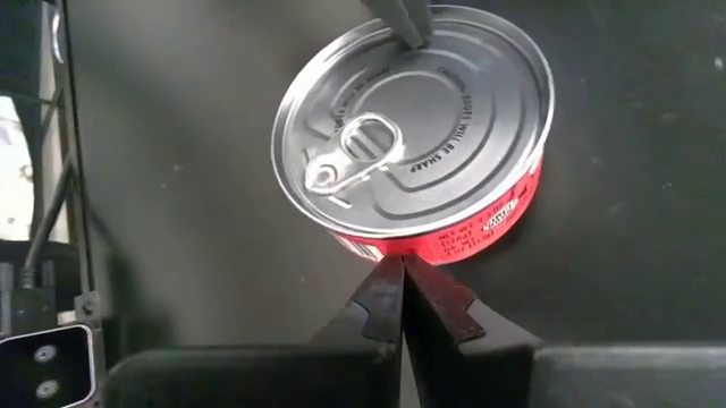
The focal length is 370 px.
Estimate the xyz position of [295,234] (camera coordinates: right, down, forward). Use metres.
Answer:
(-0.036, 0.014, 0.180)

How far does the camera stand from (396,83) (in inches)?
5.00

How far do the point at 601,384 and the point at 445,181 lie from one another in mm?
79

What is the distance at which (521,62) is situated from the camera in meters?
0.115

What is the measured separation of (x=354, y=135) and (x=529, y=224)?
73 mm

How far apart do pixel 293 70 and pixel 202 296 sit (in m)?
0.130

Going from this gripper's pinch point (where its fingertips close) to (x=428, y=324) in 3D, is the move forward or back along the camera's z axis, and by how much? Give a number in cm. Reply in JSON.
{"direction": "back", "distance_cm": 3.4}

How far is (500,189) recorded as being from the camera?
0.105 m

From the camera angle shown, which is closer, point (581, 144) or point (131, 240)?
point (581, 144)

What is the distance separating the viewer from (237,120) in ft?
0.661

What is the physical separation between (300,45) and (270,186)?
74mm

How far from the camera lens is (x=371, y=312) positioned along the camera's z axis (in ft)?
0.229

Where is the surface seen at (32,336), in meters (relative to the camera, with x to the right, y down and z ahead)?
(-0.183, 0.071, 0.199)

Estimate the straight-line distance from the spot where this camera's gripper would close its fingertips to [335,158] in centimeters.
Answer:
4.3

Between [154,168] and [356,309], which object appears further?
[154,168]

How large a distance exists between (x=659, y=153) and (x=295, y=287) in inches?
6.10

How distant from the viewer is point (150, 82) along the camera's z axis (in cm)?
23.6

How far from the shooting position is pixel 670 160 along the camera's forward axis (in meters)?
0.123

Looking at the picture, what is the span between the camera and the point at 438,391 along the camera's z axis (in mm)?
70

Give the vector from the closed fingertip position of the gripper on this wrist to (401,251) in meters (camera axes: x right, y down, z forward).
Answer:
(-0.001, -0.004, 0.008)

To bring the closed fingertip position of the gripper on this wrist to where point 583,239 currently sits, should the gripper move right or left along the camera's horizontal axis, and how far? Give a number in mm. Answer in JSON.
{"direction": "right", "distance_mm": 66}

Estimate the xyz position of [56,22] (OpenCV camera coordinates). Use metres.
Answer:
(-0.245, -0.143, 0.286)

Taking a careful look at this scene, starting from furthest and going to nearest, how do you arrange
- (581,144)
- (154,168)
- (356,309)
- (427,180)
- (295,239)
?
(154,168) > (295,239) > (581,144) > (427,180) > (356,309)

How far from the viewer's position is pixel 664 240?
12.2 centimetres

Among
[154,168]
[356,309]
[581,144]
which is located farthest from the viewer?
[154,168]

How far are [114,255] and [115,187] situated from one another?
44mm

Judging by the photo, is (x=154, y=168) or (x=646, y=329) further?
(x=154, y=168)
